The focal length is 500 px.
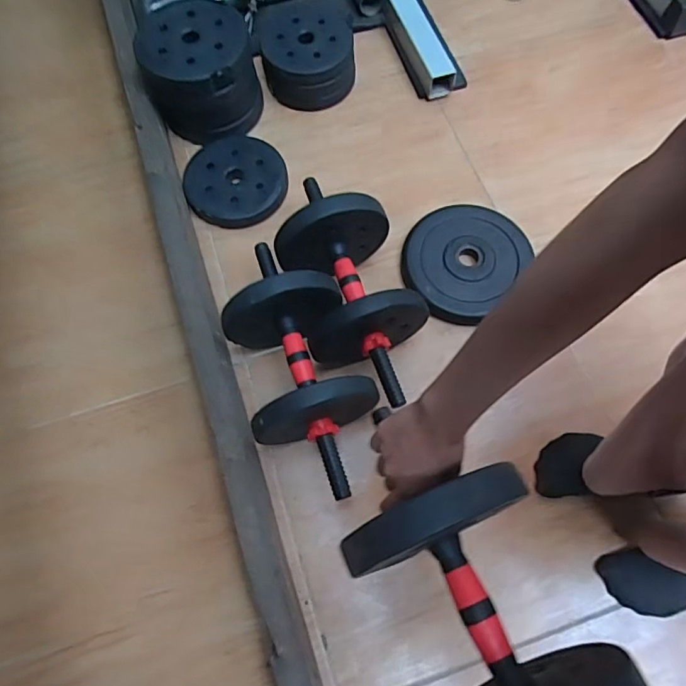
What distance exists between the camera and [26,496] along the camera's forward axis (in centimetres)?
72.0

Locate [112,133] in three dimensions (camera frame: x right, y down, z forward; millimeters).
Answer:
(-441, -402, 955)

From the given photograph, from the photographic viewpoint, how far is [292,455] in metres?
0.746

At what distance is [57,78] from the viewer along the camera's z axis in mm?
998

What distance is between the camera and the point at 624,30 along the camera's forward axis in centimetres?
103.3

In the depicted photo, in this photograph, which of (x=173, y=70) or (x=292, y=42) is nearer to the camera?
(x=173, y=70)

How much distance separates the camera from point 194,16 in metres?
0.849

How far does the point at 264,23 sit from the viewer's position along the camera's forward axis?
3.114 feet

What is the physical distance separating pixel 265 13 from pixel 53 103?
0.455 meters

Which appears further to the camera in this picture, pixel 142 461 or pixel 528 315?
pixel 142 461

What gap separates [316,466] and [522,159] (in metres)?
0.663

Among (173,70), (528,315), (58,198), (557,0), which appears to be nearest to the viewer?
(528,315)

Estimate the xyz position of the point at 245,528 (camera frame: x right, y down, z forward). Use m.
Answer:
(-0.121, 0.231, 0.619)

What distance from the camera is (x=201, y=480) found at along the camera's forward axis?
0.731 metres

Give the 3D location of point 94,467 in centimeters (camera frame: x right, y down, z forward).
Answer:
(-36.8, 18.4, 73.9)

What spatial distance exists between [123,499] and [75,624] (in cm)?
16.5

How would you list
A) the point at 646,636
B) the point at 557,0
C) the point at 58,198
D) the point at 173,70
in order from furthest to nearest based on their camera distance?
the point at 557,0 → the point at 58,198 → the point at 173,70 → the point at 646,636

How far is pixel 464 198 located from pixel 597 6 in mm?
566

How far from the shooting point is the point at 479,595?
429 millimetres

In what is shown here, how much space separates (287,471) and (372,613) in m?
0.221

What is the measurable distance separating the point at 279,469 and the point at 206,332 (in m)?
0.229

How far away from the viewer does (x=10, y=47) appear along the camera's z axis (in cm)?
112.1

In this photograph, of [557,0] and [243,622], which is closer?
[243,622]
